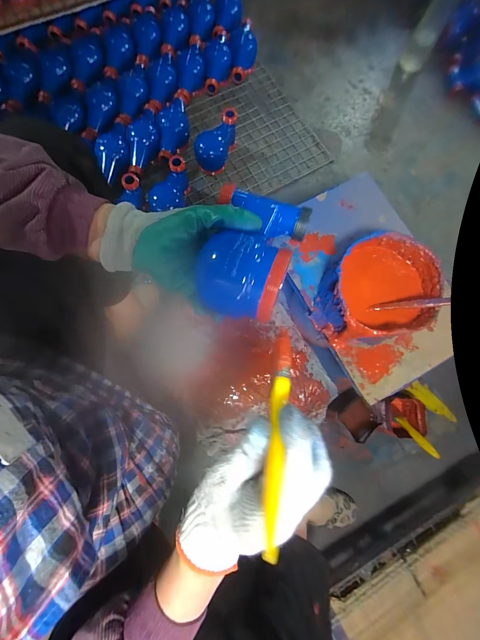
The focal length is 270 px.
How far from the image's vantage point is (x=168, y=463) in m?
0.417

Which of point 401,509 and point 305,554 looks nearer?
point 305,554

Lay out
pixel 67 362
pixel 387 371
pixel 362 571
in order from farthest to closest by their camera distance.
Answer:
pixel 362 571
pixel 387 371
pixel 67 362

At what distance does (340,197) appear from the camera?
0.527 meters

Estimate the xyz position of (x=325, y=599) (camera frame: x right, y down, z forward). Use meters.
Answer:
(0.119, 0.390, 0.376)

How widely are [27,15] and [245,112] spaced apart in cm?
68.9

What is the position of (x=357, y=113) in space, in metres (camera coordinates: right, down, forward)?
(0.382, -0.669, 0.872)

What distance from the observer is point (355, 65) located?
94.7 cm

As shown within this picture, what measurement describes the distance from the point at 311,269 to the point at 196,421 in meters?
0.416

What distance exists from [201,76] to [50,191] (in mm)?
856

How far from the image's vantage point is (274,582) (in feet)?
1.244

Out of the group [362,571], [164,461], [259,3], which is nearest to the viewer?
[164,461]

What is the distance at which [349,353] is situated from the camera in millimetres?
469

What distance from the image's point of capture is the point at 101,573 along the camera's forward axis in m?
0.284

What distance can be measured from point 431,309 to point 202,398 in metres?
0.489

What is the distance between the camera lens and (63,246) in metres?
0.275

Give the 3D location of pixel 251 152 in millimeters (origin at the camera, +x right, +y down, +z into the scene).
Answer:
(34, -525, 841)

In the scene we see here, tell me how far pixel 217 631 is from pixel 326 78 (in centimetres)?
131.9

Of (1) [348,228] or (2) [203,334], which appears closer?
(1) [348,228]

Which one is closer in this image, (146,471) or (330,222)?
(146,471)

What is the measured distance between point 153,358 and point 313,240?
0.449m

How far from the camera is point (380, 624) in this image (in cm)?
49.7

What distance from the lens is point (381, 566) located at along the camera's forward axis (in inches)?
20.70
